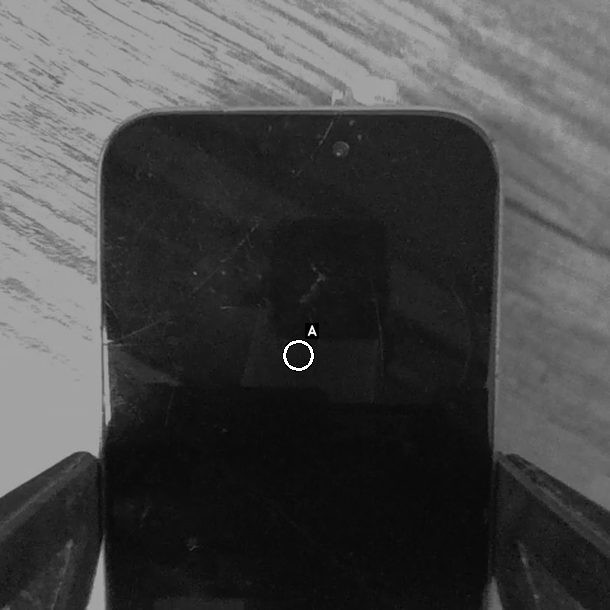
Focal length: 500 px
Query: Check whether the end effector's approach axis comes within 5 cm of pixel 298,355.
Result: yes
